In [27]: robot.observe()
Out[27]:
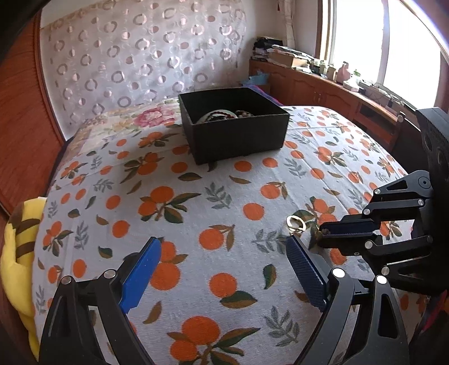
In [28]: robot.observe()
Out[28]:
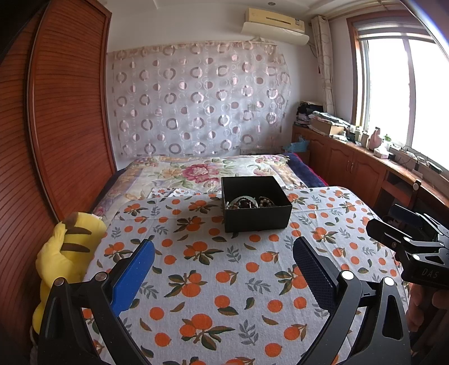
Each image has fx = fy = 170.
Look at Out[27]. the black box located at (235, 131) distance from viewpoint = 7.5 inches
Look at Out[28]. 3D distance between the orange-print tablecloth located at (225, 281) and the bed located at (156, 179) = 39.5 inches
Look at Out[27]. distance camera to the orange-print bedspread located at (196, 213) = 6.5 inches
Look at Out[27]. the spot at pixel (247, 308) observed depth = 4.2 inches
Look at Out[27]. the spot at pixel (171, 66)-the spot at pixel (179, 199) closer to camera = the spot at pixel (179, 199)
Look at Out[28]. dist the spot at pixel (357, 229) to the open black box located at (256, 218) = 9.9 inches
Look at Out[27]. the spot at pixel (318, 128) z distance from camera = 11.6 inches
